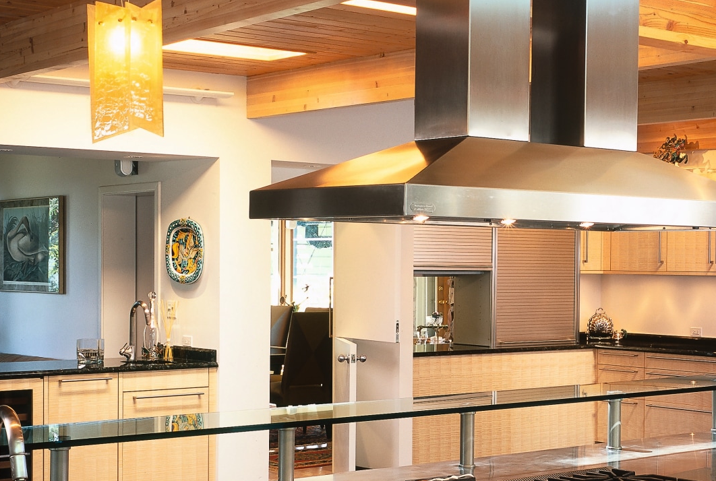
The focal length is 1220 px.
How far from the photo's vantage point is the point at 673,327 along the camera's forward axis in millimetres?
10091

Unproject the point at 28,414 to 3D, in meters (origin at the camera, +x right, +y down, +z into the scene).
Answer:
(-1.82, 0.97, 6.79)

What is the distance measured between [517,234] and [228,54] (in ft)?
11.8

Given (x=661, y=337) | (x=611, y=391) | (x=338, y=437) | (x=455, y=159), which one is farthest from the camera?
(x=661, y=337)

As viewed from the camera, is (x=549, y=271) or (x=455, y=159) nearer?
(x=455, y=159)

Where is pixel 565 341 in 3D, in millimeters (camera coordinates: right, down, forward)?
(1691, 824, 9828)

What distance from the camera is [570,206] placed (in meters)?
3.30

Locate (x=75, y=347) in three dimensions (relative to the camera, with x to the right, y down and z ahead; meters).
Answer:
(-1.96, 0.75, 8.57)

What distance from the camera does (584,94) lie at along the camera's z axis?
12.6ft

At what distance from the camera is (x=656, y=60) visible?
558 centimetres

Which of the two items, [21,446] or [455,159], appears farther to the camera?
[455,159]

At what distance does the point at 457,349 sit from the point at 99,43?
616cm

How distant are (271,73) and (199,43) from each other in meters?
1.04

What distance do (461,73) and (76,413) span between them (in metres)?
4.05

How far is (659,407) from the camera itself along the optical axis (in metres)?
9.32

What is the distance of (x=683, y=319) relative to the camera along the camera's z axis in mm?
10016

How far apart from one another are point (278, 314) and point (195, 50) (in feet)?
11.7

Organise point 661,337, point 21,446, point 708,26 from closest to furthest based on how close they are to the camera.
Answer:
point 21,446
point 708,26
point 661,337

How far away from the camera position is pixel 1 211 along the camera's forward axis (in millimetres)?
10269

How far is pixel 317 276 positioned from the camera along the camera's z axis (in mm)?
10972

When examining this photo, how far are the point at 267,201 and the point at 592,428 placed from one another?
250 inches

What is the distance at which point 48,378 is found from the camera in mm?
6791

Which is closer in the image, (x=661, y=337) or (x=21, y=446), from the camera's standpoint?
(x=21, y=446)
